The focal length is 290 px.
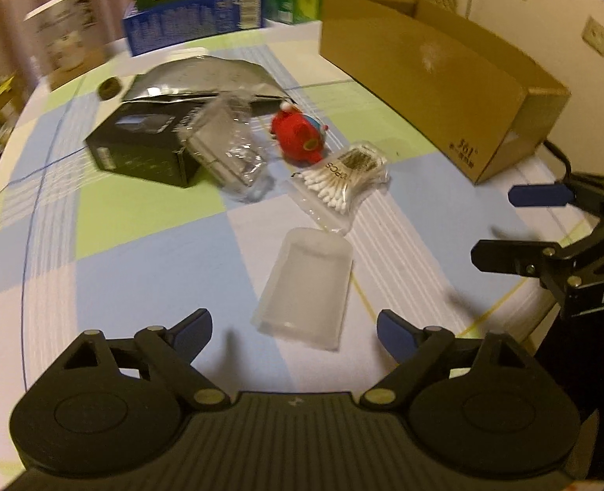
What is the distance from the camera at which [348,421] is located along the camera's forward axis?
5.3 cm

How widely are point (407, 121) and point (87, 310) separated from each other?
37.7 cm

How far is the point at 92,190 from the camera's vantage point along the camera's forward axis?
0.232 metres

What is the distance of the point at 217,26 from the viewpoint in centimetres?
41.3

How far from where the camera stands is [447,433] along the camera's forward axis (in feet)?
0.147

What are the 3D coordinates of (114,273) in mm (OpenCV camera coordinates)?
(-143, 22, 191)

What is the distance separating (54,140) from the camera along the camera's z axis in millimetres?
270

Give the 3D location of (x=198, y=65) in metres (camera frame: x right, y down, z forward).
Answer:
(-0.111, -0.195, 0.258)

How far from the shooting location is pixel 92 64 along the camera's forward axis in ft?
1.193

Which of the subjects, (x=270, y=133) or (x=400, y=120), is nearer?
(x=270, y=133)

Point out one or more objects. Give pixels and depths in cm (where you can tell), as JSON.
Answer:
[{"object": "frosted plastic lid", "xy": [305, 292], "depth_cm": 19.5}, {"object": "silver foil pouch", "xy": [201, 78], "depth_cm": 25.2}, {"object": "black carton", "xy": [139, 151], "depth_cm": 20.9}, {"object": "clear plastic box", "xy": [225, 151]}, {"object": "checked bench", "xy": [139, 245], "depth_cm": 20.5}]

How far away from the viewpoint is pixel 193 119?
197 mm

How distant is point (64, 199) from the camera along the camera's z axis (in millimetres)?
224

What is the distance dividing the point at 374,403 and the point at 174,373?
0.168 ft

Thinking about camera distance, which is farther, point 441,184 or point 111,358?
point 441,184

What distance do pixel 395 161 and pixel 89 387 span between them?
0.289m

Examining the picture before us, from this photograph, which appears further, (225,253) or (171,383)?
(225,253)

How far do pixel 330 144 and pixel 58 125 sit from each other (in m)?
0.388
